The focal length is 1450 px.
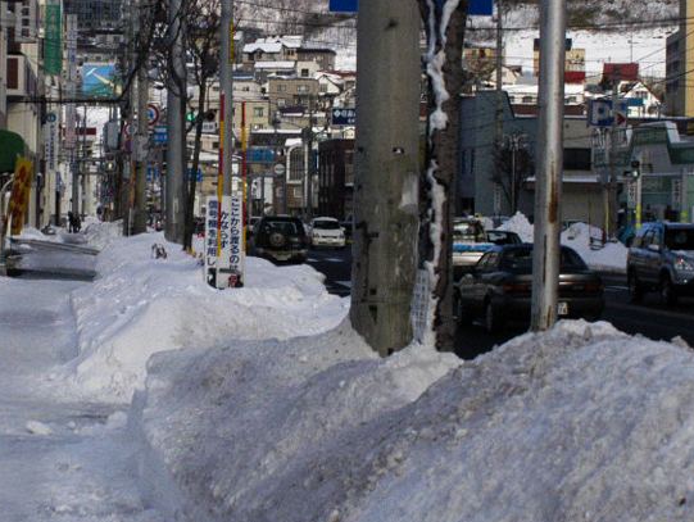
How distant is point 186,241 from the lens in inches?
1421

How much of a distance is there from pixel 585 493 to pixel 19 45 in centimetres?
6703

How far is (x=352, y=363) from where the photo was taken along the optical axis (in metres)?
8.33

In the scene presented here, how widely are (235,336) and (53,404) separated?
11.0 ft

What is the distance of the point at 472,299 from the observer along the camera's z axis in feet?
86.7

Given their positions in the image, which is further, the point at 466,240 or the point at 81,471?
the point at 466,240

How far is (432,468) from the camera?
5213mm

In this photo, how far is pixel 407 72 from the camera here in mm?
10232

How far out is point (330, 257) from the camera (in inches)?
2383

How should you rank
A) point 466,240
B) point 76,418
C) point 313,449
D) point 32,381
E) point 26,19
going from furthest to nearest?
point 26,19
point 466,240
point 32,381
point 76,418
point 313,449

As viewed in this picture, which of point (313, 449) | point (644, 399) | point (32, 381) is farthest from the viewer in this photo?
point (32, 381)

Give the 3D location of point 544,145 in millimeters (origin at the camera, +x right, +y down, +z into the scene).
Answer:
(1089, -637, 7975)

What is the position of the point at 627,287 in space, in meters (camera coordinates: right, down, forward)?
(7.81, 0.73, 40.54)

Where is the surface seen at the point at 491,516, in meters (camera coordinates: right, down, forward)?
(0.45, 0.79, 4.60)

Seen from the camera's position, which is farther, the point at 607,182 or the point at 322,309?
the point at 607,182

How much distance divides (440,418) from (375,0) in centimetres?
499

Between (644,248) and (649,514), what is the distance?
31.4 m

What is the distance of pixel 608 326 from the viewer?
6571mm

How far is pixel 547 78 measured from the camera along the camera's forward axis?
8.07 m

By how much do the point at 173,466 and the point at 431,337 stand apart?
178 cm

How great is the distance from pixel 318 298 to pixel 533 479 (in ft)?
65.7

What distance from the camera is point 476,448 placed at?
5142mm
